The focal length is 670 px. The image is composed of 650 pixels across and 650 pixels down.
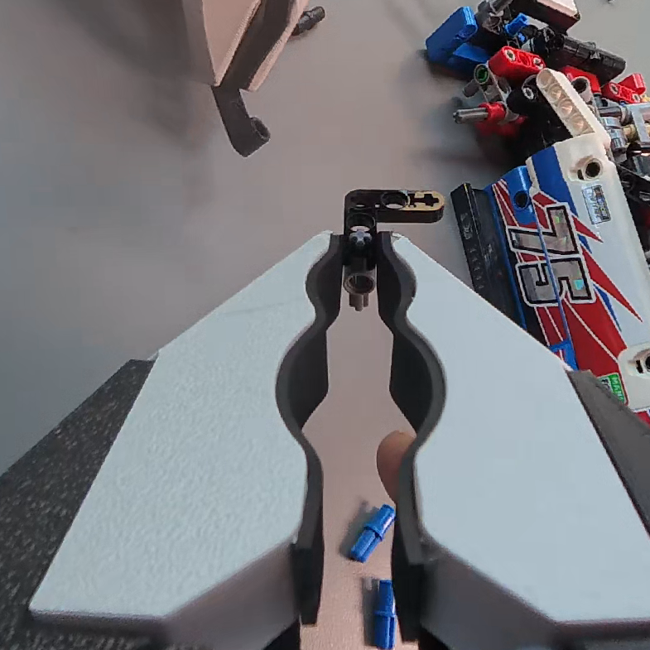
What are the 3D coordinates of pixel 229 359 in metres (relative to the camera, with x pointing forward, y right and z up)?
(0.098, -0.013, -0.005)

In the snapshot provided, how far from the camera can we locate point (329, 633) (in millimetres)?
161

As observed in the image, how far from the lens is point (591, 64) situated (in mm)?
256

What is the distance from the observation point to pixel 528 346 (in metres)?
0.098

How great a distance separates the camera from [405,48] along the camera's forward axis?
0.247 metres

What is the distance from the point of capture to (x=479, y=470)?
7.9 centimetres

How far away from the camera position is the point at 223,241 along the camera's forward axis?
0.590 ft

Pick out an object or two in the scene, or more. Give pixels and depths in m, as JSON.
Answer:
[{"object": "black L-shaped lego beam", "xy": [388, 204], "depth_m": 0.152}]

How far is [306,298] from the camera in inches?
4.31

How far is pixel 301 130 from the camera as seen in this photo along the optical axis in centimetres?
20.7
